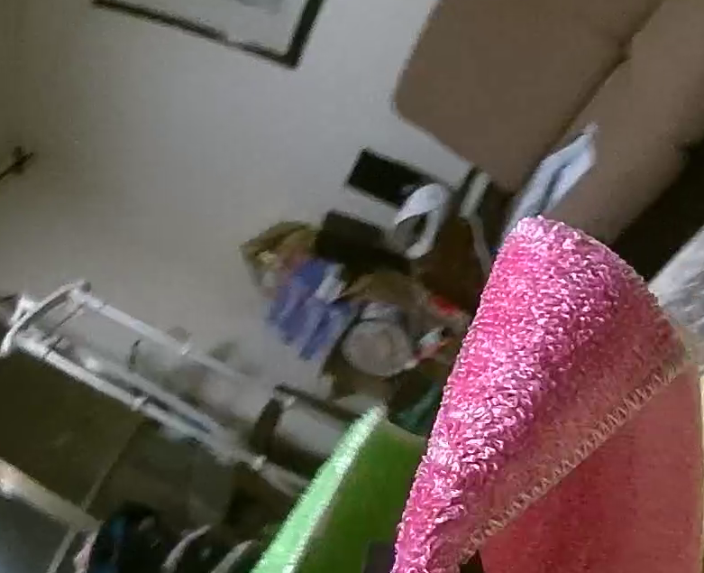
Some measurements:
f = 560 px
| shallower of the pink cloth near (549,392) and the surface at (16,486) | The pink cloth near (549,392). |
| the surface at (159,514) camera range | 1.31 meters. |
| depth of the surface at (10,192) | 2.40 meters. |
